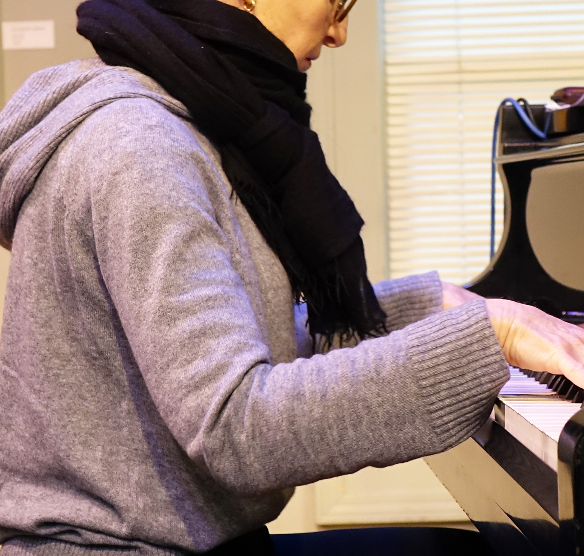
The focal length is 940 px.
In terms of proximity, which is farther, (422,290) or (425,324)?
(422,290)

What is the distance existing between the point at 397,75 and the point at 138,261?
6.54 ft

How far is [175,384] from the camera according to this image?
0.79 m

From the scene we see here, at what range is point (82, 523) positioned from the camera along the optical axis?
926 mm

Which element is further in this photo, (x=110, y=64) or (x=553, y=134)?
(x=553, y=134)

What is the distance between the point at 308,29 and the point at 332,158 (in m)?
1.50

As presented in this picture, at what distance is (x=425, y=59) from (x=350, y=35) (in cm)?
23

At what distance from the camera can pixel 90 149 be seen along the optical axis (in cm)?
88

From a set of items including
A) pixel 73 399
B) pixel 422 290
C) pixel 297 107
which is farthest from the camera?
pixel 422 290

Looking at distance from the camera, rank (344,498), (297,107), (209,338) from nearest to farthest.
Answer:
(209,338) < (297,107) < (344,498)

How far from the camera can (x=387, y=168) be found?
106 inches

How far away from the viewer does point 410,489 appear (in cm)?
265

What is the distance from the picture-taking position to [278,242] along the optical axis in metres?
1.05

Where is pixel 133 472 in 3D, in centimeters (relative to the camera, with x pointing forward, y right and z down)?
(94, -15, 19)

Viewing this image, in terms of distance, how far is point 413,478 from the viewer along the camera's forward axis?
2.66 m

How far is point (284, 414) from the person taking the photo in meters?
0.77

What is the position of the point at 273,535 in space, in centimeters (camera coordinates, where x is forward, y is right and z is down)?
(131, -2, 36)

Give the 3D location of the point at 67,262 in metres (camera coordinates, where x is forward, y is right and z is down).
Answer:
(0.93, -0.22, -0.02)

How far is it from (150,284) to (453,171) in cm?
201

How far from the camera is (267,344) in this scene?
3.23 ft

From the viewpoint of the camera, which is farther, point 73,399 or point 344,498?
point 344,498

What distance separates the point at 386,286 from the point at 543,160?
0.46 metres

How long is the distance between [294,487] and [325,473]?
130mm
